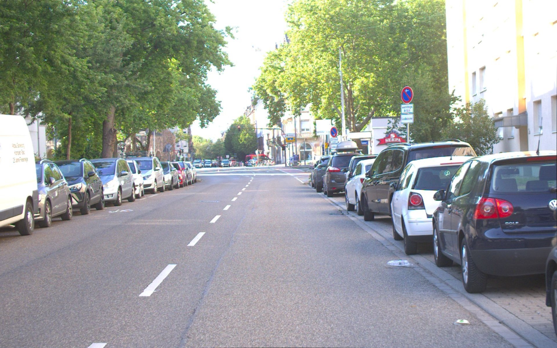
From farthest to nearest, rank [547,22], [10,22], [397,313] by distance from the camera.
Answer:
[547,22] > [10,22] > [397,313]

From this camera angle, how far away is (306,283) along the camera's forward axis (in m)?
11.7

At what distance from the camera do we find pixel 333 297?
10620 mm

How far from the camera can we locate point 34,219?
2010cm

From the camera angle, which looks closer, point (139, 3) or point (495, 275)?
point (495, 275)

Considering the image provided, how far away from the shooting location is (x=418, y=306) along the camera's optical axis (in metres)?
9.84

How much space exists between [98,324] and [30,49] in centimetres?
2853

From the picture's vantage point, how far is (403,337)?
8.32 m

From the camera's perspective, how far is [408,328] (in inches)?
341

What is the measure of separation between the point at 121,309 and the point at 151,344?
1.96 metres

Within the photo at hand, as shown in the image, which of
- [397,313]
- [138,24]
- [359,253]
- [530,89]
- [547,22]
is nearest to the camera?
[397,313]

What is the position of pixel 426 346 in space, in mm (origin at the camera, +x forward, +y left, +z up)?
(7881, -1186, -1383)

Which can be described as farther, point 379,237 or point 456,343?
point 379,237

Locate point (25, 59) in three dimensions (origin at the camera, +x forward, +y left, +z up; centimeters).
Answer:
(3604, 910, 402)

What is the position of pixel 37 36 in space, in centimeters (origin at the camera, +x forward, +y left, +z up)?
(3537, 850, 475)

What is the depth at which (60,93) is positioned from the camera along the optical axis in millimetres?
40949

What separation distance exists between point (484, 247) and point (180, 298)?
3196 mm

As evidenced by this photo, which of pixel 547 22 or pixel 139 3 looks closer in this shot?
pixel 547 22

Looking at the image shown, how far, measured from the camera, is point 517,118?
42360mm

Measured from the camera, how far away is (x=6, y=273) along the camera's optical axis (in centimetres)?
1256

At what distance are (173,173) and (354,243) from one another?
32.8m

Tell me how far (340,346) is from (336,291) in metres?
3.28

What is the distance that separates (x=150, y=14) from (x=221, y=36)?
5019 mm
